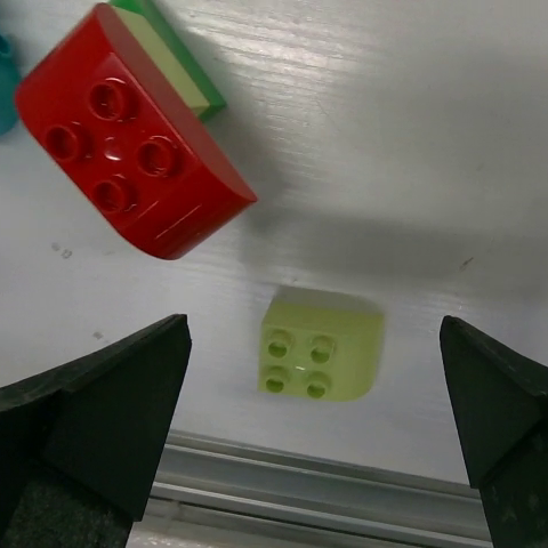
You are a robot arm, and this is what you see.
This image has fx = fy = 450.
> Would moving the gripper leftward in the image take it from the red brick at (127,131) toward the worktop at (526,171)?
No.
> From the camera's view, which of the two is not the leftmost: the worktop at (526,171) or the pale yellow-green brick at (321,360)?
The worktop.
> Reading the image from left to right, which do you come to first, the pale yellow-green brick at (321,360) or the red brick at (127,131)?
The red brick.
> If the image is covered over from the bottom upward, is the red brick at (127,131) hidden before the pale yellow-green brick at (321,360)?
No.
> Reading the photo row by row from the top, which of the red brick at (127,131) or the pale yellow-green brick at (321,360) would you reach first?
The red brick.
